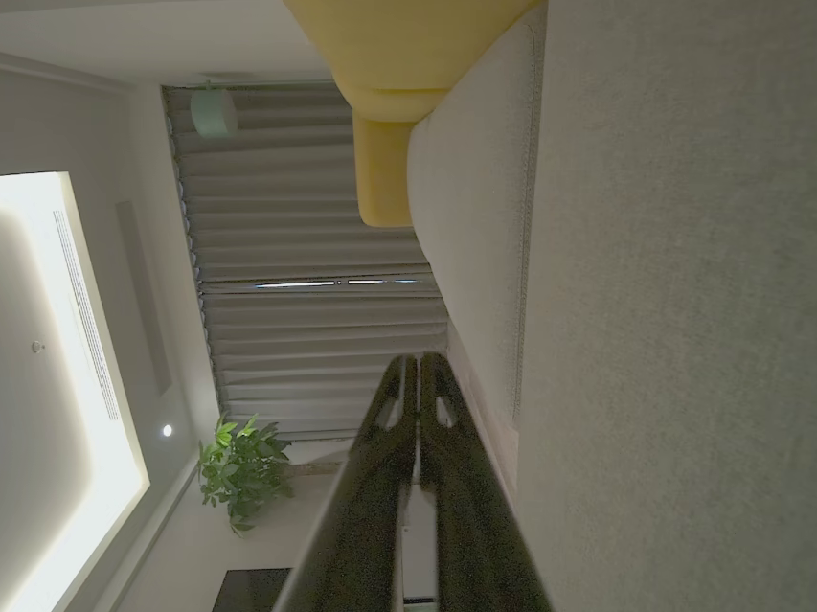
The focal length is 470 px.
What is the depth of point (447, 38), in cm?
77.0
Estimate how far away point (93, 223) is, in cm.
292.3
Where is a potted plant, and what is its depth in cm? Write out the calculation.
Location: (241, 469)
Opposite edges: (241, 425), (248, 530)
Apparent size = √((248 - 241)² + (530 - 425)²) = 105 px
Real size ≈ 75.0 cm
Distance = focal length · real size / apparent size = 470 · 75.0 / 105 = 335.7 cm
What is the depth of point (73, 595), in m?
2.605
